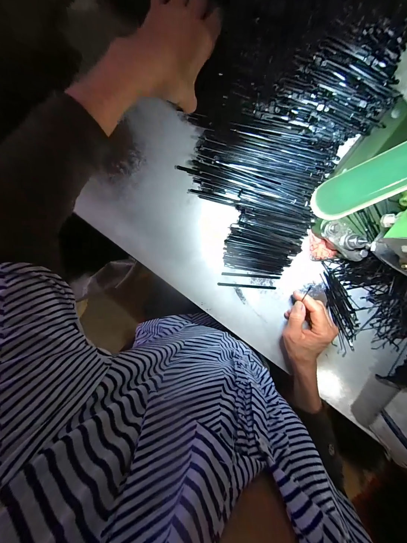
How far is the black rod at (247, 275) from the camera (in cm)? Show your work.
Edge pixels: (221, 273), (280, 277)
Real size ≈ 10.0 cm
Size in the image = √((280 − 221)² + (277 − 273)²) = 59 px
Focal length ≈ 210 px
Depth = focal length × real size ÷ size in the image = 210 × 10.0 ÷ 59 = 35.6 cm
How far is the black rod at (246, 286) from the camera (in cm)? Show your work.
Edge pixels: (217, 284), (276, 288)
Real size ≈ 10.0 cm
Size in the image = √((276 − 217)² + (288 − 284)²) = 59 px
Depth = focal length × real size ÷ size in the image = 210 × 10.0 ÷ 59 = 35.6 cm
